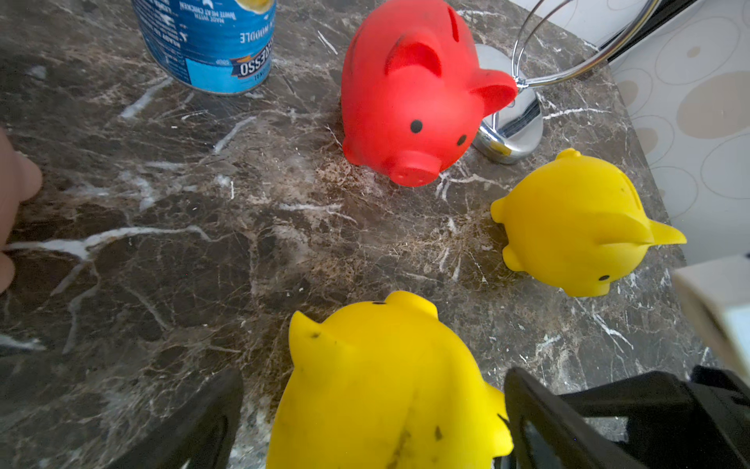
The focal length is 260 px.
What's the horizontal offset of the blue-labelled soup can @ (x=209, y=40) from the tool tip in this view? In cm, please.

9.6 cm left

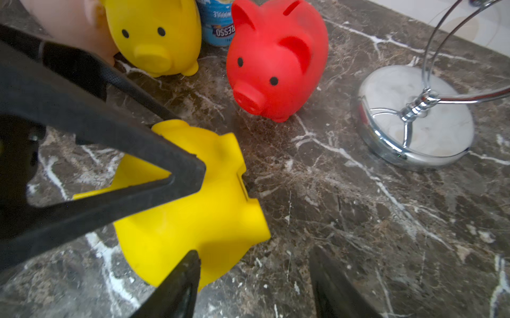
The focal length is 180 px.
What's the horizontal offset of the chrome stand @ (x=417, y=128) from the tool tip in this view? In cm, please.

19.6 cm right

